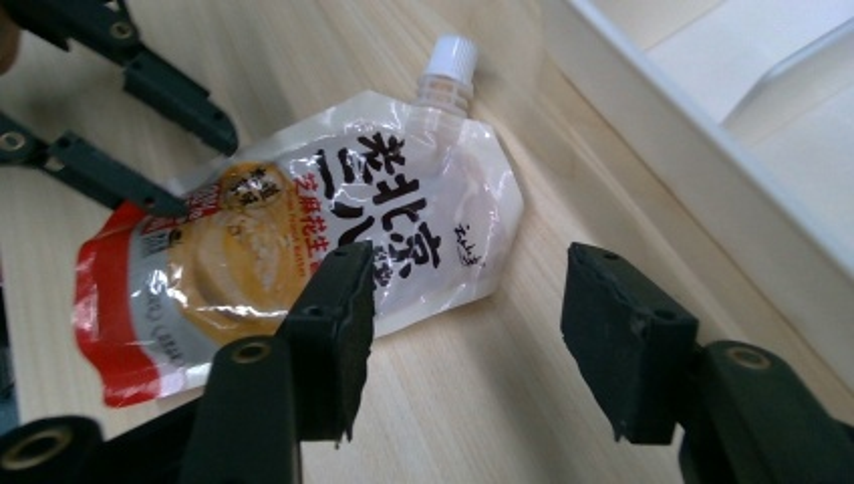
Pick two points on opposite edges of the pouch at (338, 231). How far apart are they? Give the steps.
Real span ≈ 16.2 cm
Opposite edges: (93, 362), (499, 147)
Span in pixels = sqrt((499 - 93)^2 + (362 - 147)^2) = 459 px
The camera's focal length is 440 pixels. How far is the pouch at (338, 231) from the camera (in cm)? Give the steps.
Distance = focal length * real span / span in pixels = 440 * 16.2 / 459 = 15.5 cm
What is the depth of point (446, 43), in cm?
16.2
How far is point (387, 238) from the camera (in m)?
0.157
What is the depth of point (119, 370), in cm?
15.2
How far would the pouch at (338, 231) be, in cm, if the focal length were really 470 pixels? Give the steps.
Distance = focal length * real span / span in pixels = 470 * 16.2 / 459 = 16.6 cm
